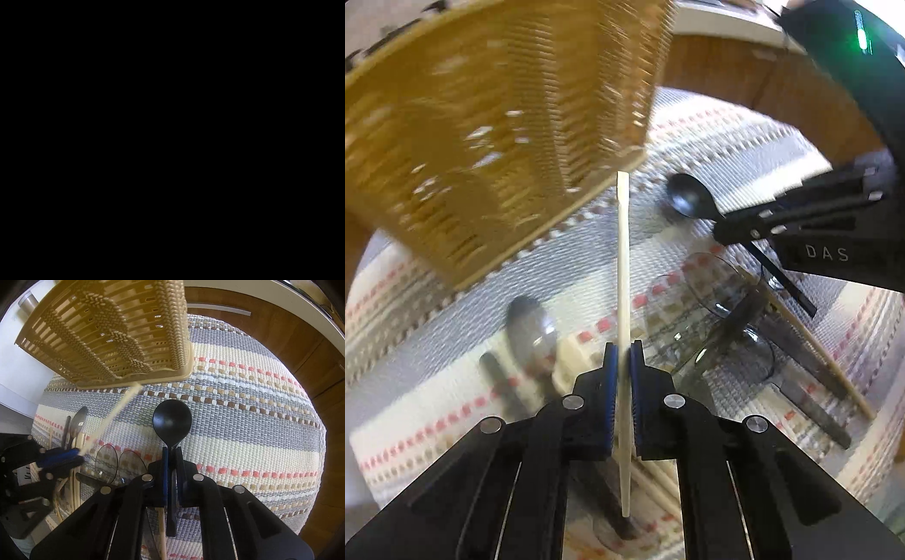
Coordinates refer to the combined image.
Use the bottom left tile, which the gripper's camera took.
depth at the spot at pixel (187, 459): 127 millimeters
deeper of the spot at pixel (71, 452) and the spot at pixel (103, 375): The spot at pixel (103, 375)
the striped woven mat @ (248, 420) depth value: 126 millimeters
